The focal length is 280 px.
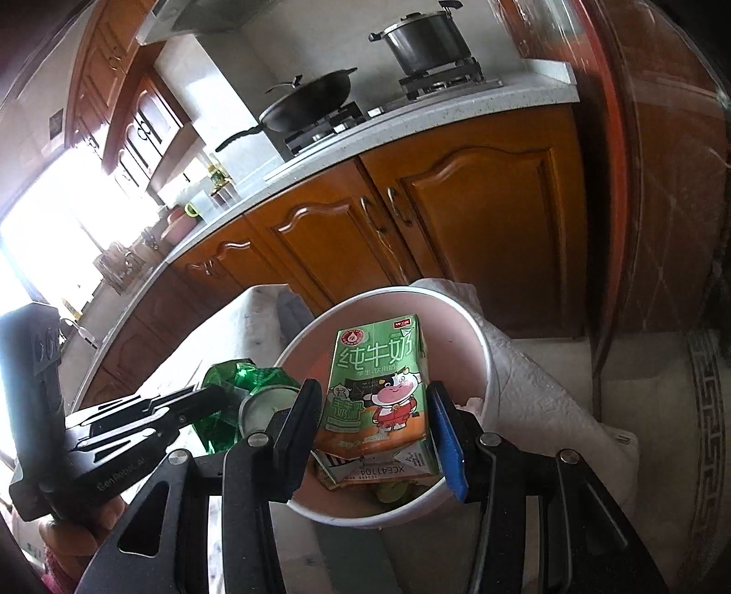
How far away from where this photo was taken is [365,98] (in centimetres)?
82.8

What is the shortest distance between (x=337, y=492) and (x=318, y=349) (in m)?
0.144

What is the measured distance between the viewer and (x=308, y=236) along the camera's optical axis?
773 mm

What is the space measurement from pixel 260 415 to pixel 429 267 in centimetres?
64.9

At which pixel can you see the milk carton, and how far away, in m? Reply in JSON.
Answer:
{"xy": [379, 393], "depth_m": 0.112}

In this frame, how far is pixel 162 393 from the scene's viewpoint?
0.418m

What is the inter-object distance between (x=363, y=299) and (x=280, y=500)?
0.692ft

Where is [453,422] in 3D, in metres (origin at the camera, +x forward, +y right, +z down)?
(0.086, 0.027, 0.036)

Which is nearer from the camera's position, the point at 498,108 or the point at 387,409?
the point at 387,409

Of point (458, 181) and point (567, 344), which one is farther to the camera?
point (567, 344)

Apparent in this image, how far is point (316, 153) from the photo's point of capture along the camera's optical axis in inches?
22.72

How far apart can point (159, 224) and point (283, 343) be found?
1.915 meters

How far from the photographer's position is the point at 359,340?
0.464 ft

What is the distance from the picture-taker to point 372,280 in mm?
838

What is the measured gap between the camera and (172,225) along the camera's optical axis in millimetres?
1525

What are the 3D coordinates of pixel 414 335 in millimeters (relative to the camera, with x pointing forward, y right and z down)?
(132, 21, 10)

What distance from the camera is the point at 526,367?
366 millimetres
